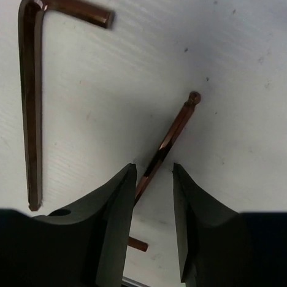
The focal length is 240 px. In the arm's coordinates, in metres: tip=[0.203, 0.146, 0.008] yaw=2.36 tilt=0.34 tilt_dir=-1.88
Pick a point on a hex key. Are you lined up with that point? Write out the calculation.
Hex key: pixel (174, 131)
Spot straight below the gripper: (154, 170)
Gap right in the image ≈ 0.011 m
Gap up in the image ≈ 0.030 m
Image right, in the arm's axes = (cos(yaw), sin(yaw)) = (cos(2.36), sin(2.36)) = (-0.710, 0.704)
Image up, in the arm's axes = (-sin(yaw), cos(yaw)) = (-0.704, -0.710)
Move = gap right * image right + gap up * image up = 0.011 * (-0.710, 0.704) + 0.030 * (-0.704, -0.710) = (-0.029, -0.014) m
New position = tip + move = (0.203, 0.146) + (-0.029, -0.014) = (0.174, 0.132) m
Distance to move = sqrt((-0.029)^2 + (-0.014)^2) = 0.032 m
Lined up (within 0.02 m)? 0.032 >= 0.02, so no
